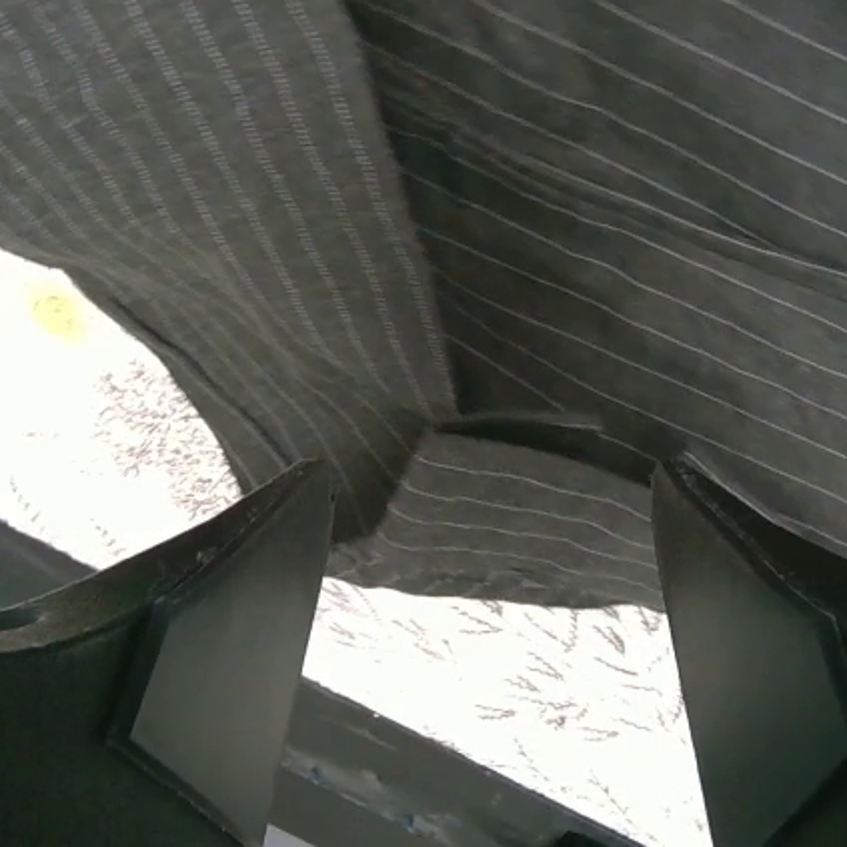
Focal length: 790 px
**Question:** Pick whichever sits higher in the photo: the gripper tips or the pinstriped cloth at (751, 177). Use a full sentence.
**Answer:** The pinstriped cloth at (751, 177) is higher in the photo.

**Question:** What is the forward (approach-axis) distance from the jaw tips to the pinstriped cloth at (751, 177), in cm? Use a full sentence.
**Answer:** Along the gripper's pointing direction, the pinstriped cloth at (751, 177) lies ahead of the fingertips by 7.8 centimetres.

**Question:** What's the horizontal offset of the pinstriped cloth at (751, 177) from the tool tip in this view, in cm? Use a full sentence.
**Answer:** To line the gripper up with the pinstriped cloth at (751, 177), it needs to move 6.3 centimetres to the right.

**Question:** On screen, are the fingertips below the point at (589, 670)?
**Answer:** No.

